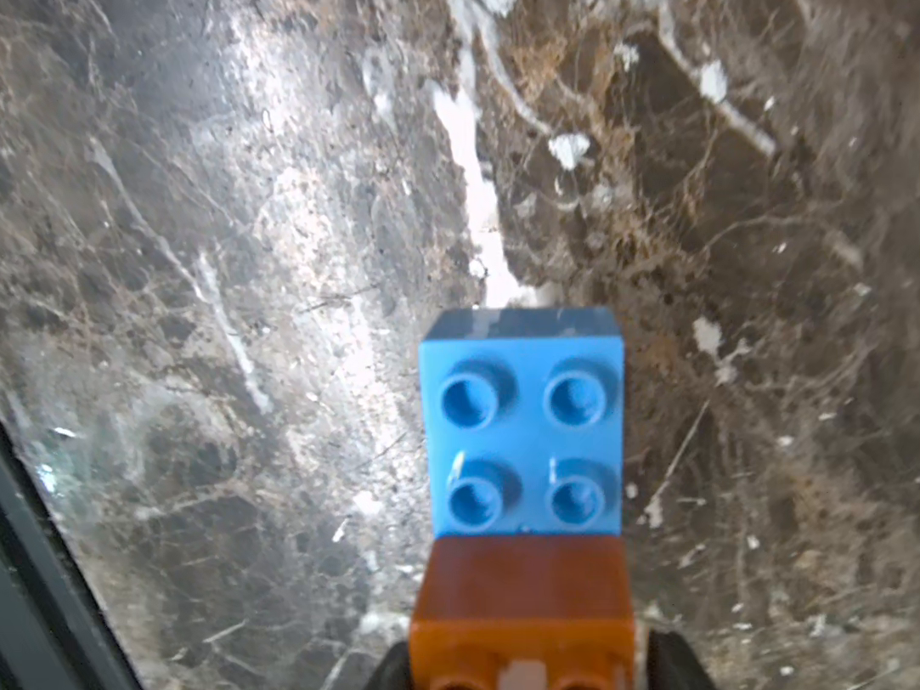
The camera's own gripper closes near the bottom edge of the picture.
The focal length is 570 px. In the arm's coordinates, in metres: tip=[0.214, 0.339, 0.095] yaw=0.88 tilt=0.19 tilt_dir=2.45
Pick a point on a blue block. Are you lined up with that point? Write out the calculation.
Blue block: at (518, 373)
Where the gripper would land: (540, 671)
Error right in the picture: about -0.003 m
Error up in the picture: about 0.046 m
Picture right, in the arm's axes = (cos(yaw), sin(yaw)) = (cos(0.88), sin(0.88)) = (0.637, 0.771)
Picture up, in the arm's axes = (-sin(yaw), cos(yaw)) = (-0.771, 0.637)
Move = error right * picture right + error up * picture up = -0.003 * (0.637, 0.771) + 0.046 * (-0.771, 0.637) = (-0.037, 0.027) m
New position = tip + move = (0.214, 0.339) + (-0.037, 0.027) = (0.177, 0.366) m
Length of the move = sqrt((-0.037)^2 + 0.027^2) = 0.046 m
Lined up (within 0.02 m)? 0.046 >= 0.02, so no
